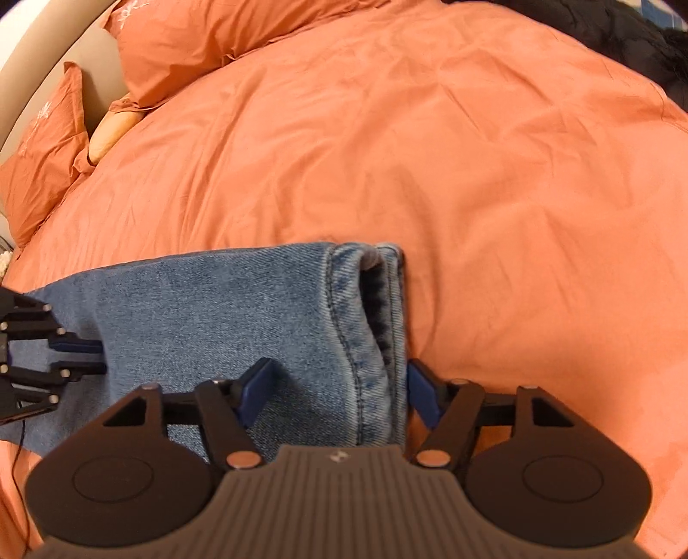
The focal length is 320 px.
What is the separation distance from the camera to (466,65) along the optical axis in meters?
0.230

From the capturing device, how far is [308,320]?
13.1 centimetres

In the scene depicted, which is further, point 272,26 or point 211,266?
point 272,26

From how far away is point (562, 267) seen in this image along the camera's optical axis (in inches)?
5.18

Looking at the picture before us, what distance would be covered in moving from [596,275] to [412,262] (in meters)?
0.099

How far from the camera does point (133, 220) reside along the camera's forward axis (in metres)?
0.300

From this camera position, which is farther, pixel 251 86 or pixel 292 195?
pixel 251 86

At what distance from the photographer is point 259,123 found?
0.918ft

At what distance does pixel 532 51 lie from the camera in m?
0.214

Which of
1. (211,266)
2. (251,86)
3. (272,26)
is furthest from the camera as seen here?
(272,26)

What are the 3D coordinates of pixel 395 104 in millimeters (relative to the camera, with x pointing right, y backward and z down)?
(40, -229, -156)

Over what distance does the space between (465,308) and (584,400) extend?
73 mm

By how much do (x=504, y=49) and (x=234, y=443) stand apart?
376 mm

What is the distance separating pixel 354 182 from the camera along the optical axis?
20.6 centimetres

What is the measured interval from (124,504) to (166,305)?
0.511ft

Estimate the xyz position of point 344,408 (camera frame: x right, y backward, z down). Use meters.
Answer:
(-0.001, -0.121, 0.046)

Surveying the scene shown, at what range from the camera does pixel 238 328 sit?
0.149 m

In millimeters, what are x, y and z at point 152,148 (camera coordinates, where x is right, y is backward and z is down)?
(-300, -387, -221)

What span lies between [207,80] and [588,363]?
0.686 meters

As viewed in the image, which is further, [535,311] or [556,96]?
[556,96]

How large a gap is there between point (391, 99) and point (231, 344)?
22.9 centimetres

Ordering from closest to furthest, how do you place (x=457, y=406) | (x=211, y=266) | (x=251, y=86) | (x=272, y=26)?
(x=457, y=406)
(x=211, y=266)
(x=251, y=86)
(x=272, y=26)

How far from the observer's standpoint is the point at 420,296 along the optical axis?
155 millimetres
